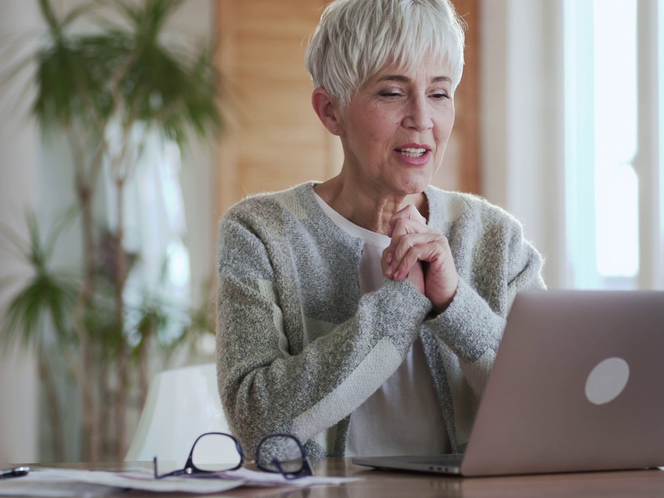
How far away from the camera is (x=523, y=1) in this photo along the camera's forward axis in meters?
3.51

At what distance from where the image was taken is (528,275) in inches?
65.9

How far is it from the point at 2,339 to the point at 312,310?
2.46 meters

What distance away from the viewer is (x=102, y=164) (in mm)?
4070

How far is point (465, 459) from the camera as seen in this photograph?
1082mm

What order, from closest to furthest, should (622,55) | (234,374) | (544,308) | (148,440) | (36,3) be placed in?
(544,308) < (234,374) < (148,440) < (622,55) < (36,3)

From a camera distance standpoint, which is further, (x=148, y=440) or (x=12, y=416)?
(x=12, y=416)

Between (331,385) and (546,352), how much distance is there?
0.37m

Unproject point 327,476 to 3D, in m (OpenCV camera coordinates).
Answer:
(0.00, 0.25, 1.11)

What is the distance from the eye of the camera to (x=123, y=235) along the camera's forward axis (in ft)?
12.0

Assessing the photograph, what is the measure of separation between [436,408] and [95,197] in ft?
9.36

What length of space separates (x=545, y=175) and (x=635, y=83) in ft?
1.59

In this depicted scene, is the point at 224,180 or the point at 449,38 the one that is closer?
the point at 449,38

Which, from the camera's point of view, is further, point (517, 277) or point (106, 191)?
point (106, 191)

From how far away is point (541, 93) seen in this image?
3515 millimetres

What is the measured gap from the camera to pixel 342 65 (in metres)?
1.61

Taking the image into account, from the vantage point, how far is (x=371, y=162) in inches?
63.5

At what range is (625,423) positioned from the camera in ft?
3.78

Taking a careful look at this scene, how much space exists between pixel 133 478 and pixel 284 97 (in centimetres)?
324

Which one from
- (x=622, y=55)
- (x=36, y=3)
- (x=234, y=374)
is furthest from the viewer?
(x=36, y=3)

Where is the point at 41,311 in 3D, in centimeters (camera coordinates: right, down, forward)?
(-108, 23, 376)

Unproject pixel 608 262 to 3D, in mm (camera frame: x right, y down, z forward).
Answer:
(915, 45, 3311)

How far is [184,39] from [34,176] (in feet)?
2.99
